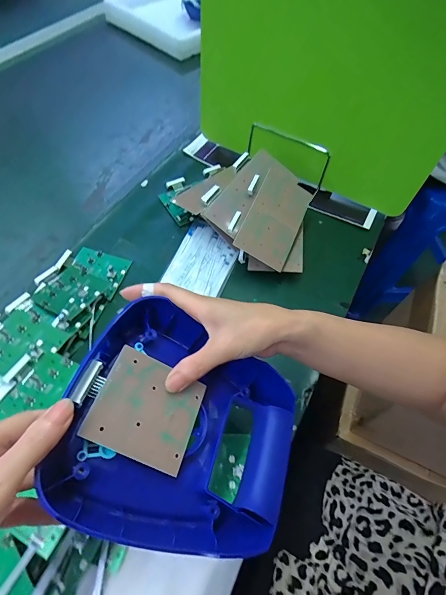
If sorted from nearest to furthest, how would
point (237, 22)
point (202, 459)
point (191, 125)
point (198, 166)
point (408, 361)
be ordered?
point (202, 459), point (408, 361), point (237, 22), point (198, 166), point (191, 125)

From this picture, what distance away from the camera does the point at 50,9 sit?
4.186 feet

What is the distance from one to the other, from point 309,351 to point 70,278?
0.35 m

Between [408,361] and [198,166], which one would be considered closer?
[408,361]

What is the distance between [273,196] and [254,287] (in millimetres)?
140

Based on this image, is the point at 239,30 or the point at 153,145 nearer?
the point at 239,30

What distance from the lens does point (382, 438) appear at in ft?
2.56

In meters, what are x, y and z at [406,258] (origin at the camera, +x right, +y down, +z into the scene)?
(0.593, -0.127, 1.085)

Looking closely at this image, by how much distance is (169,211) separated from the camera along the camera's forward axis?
57.6 cm

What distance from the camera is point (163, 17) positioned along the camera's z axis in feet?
3.72

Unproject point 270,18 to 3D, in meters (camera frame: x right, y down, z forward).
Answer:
(0.051, -0.299, 0.360)

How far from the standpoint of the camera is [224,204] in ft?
1.69

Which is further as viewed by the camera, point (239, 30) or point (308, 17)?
point (239, 30)

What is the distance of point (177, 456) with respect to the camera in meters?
0.26

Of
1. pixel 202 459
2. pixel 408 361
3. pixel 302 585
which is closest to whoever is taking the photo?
pixel 202 459

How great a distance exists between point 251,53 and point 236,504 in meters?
0.51

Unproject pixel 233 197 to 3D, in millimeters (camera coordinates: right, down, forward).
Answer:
(16, -156, 524)

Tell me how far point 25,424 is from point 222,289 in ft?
1.01

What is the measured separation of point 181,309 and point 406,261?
1027 millimetres

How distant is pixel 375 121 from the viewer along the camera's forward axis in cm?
34.8

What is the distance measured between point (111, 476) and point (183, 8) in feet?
4.41

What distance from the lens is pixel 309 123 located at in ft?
1.49

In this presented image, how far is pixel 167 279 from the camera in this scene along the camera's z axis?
50.0 cm
